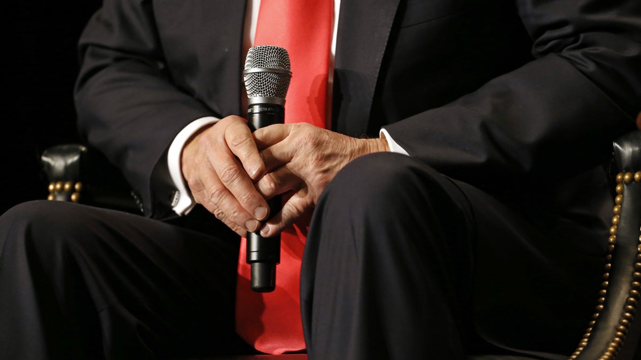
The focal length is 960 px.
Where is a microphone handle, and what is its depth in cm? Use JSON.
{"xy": [254, 241], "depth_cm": 101.5}
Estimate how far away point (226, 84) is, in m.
1.276
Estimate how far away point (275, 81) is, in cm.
102.7
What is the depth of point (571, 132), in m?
1.072
